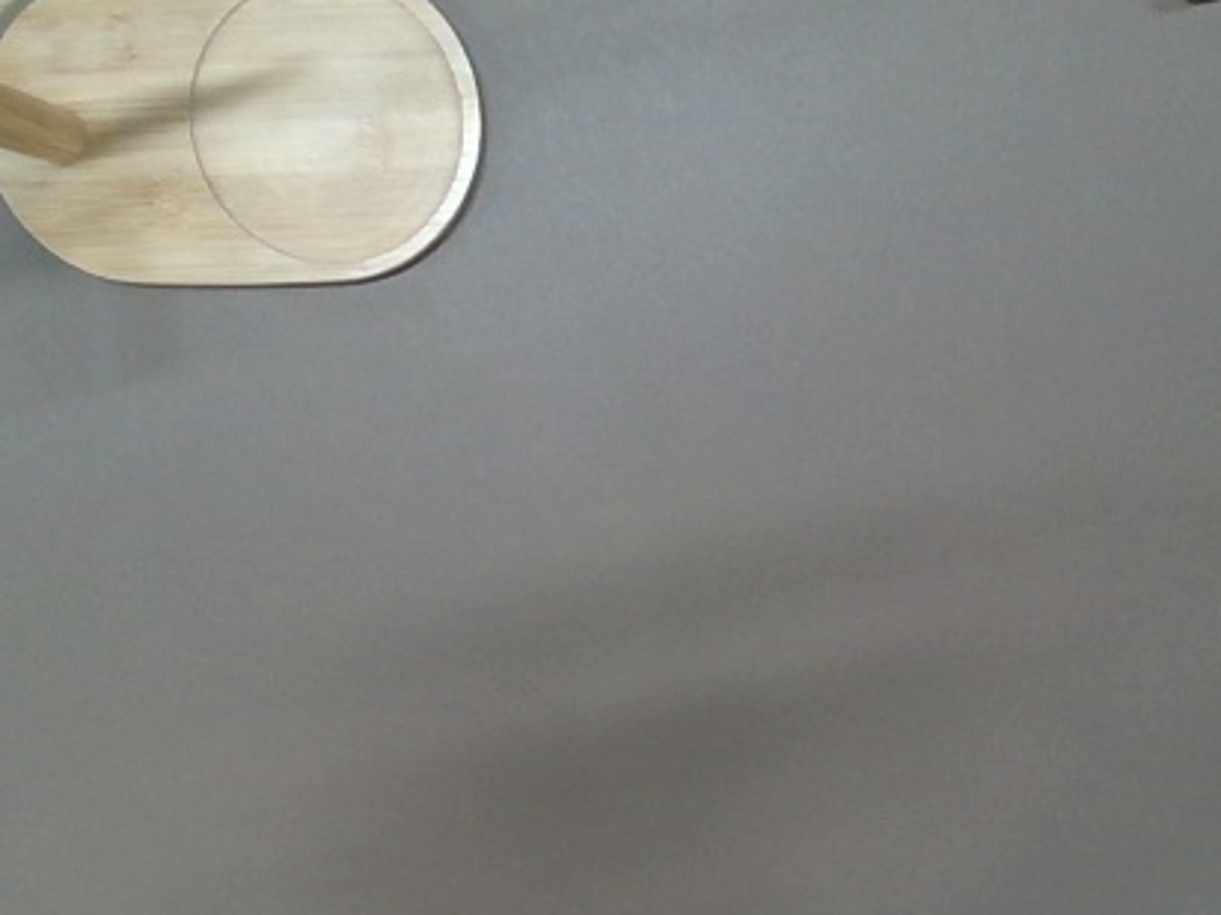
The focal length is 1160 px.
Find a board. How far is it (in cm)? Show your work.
Position in the image: (280, 111)
Opposite edges: (81, 118), (479, 118)
Size in the image = 479 − 81 = 398 px
Actual size ≈ 17.5 cm
Distance from the camera = focal length × actual size / size in the image = 1160 × 17.5 / 398 = 51.0 cm
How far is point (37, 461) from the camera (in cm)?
54.0
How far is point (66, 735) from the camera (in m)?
0.570
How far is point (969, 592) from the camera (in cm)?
55.7
